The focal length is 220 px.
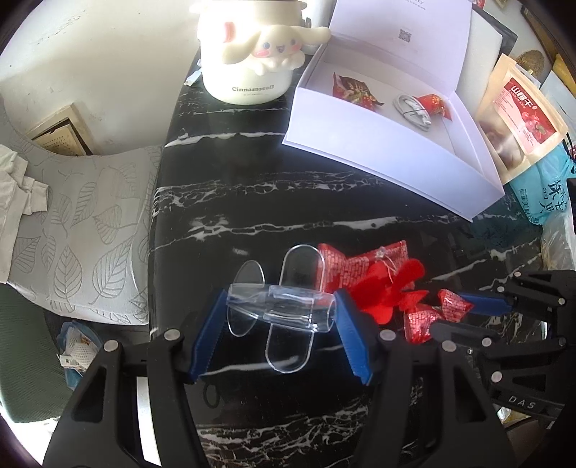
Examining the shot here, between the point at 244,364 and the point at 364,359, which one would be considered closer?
the point at 364,359

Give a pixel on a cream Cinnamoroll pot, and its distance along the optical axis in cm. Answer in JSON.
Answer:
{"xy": [252, 64], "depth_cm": 13.5}

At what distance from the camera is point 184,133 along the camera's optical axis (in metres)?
0.177

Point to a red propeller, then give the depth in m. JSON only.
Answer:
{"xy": [388, 291], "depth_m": 0.109}

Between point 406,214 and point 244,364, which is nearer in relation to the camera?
point 244,364

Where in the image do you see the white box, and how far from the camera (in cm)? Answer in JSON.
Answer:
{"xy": [396, 161], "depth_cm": 15.7}

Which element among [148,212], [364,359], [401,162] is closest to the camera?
[364,359]

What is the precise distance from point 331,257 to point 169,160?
150 millimetres

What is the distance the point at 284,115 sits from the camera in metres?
0.197

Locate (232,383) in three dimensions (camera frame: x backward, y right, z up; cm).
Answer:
(-10.6, -2.8, -9.0)

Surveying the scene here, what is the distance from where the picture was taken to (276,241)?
145 mm

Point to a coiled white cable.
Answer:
(413, 108)

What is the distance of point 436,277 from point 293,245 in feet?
0.402

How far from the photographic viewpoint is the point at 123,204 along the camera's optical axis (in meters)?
0.434

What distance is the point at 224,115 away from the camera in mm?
190

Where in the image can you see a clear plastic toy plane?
(280, 310)

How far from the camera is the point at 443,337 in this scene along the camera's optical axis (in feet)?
0.335

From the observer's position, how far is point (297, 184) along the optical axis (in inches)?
6.47

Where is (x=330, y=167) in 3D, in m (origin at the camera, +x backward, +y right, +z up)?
(-0.175, 0.042, 0.052)

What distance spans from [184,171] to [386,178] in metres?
0.170

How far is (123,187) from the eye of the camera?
45.3 centimetres

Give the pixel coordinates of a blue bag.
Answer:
(551, 194)

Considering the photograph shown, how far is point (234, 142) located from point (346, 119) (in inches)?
3.68
